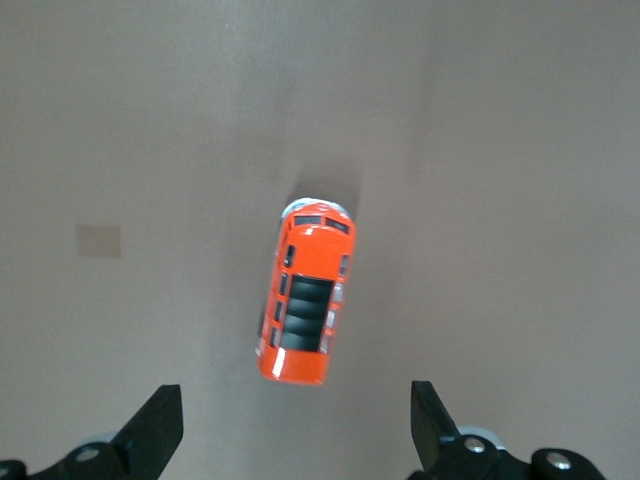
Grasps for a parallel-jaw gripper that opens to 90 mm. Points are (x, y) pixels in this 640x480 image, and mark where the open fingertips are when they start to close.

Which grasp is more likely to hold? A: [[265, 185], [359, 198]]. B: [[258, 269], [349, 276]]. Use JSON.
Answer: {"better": "B", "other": "slips"}

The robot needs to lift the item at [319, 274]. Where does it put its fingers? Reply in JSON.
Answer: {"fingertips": [[255, 276], [349, 291]]}

